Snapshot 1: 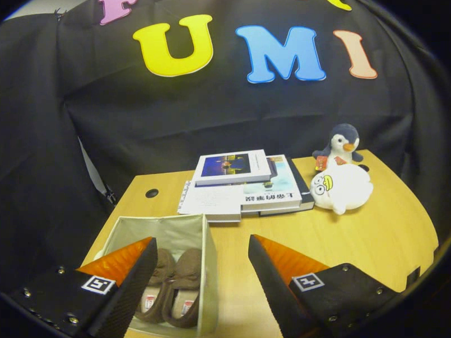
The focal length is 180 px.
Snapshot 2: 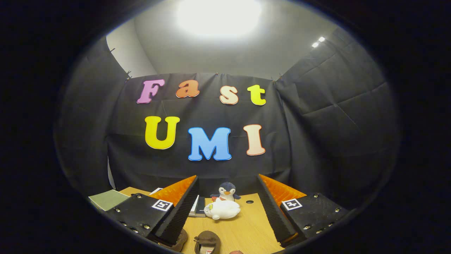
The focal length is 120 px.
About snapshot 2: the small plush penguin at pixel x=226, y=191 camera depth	57.9 cm
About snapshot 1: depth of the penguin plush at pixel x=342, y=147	49.5 cm
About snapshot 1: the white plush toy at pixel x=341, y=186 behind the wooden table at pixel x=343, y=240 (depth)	5.8 cm
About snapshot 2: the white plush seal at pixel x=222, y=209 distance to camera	45.5 cm
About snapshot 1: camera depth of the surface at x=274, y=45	56.3 cm
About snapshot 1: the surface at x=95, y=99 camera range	66.7 cm
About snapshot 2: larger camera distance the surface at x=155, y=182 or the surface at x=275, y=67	the surface at x=275, y=67
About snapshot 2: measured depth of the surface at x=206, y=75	112.1 cm
